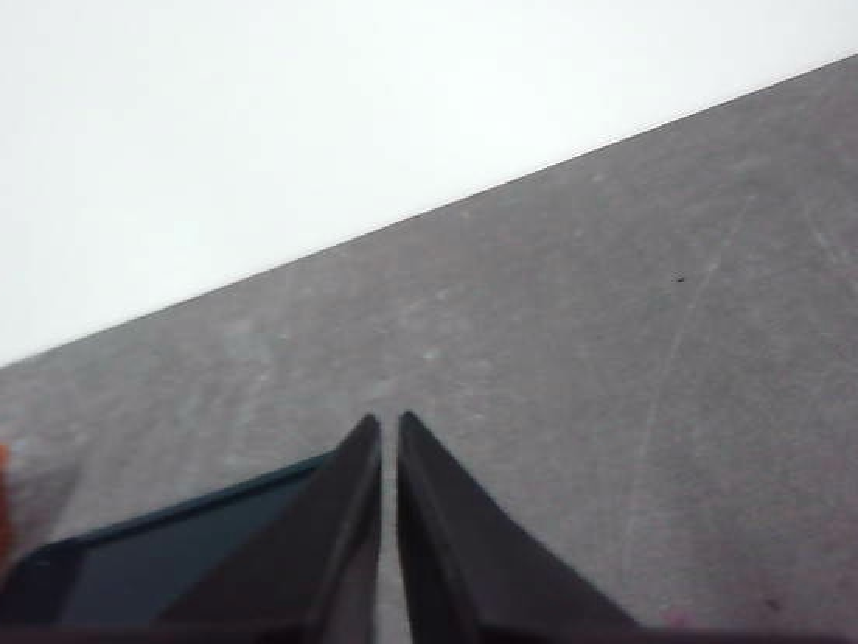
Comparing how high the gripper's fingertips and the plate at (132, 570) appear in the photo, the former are higher.
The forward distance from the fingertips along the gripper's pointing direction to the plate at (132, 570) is 24.0 centimetres.
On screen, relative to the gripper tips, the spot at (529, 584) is lower.
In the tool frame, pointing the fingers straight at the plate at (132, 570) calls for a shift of 15.9 centimetres to the left and 26.5 centimetres down.
